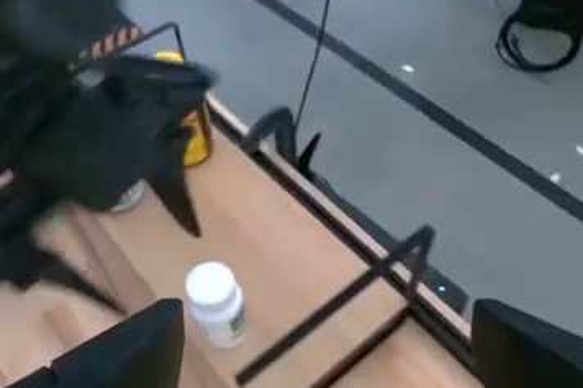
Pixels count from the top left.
Distance from the claw tips to the white bottle at pixel (213, 290) is estimated at 37 cm.
